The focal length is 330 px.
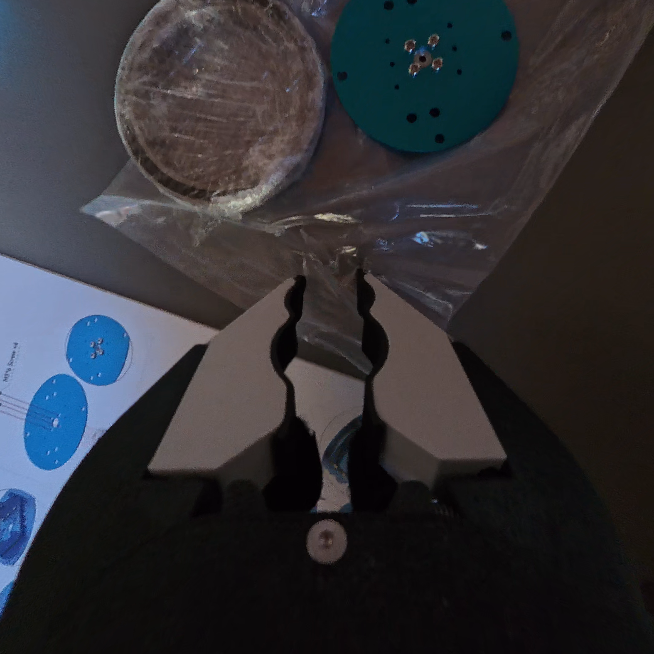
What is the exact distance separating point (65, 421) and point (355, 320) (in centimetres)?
15.8

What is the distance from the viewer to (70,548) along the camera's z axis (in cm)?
5.5

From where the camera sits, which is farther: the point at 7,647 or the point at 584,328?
the point at 584,328

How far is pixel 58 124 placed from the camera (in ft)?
0.54

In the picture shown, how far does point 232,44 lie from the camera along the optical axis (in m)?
0.14

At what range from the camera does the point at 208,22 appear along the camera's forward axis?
0.460ft

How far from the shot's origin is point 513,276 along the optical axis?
146mm

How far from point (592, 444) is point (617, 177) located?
117mm

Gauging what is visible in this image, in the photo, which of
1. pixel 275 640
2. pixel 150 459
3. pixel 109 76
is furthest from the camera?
pixel 109 76

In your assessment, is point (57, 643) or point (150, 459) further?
point (150, 459)

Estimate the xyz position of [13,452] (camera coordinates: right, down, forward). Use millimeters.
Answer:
(-163, 64, 182)

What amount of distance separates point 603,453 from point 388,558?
153 mm

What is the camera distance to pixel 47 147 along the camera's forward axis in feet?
0.55

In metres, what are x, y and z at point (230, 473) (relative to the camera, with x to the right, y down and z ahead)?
(-0.018, 0.027, 0.066)

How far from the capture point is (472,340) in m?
0.15

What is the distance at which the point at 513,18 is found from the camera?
135 millimetres

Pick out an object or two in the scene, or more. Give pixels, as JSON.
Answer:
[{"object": "clear bag", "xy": [410, 203]}]

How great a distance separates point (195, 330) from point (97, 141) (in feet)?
0.34
